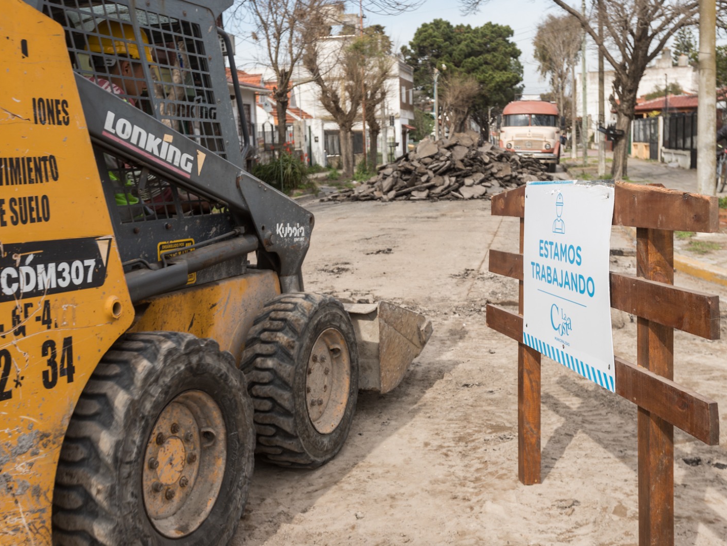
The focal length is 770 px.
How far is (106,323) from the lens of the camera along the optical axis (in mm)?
2706

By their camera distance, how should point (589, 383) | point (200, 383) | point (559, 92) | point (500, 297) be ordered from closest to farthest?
point (200, 383) < point (589, 383) < point (500, 297) < point (559, 92)

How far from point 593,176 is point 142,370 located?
2841 centimetres

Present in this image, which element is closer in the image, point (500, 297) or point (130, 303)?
point (130, 303)

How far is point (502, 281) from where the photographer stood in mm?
9565

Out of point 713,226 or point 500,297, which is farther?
point 500,297

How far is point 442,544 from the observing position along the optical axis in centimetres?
337

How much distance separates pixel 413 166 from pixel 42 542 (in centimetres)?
2366

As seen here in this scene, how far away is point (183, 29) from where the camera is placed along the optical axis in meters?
3.90

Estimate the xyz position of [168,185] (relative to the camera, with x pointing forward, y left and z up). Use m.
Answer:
(3.77, 0.96, 0.43)

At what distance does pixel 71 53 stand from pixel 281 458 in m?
2.19

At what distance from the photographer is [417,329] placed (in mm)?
5548

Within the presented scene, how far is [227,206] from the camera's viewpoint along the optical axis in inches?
159

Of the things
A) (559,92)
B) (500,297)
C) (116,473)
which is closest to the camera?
(116,473)

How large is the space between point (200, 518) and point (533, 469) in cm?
173

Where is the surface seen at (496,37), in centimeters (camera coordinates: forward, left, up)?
(7577, -1312, 2318)

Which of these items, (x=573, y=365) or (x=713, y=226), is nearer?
(x=713, y=226)

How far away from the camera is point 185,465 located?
315 centimetres

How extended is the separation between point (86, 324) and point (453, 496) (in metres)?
2.08

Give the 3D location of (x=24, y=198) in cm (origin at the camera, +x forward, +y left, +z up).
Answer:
(244, 108, 24)

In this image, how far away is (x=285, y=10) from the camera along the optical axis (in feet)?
82.6

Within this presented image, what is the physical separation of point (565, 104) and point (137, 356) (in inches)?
2918

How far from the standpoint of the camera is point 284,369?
12.7 feet
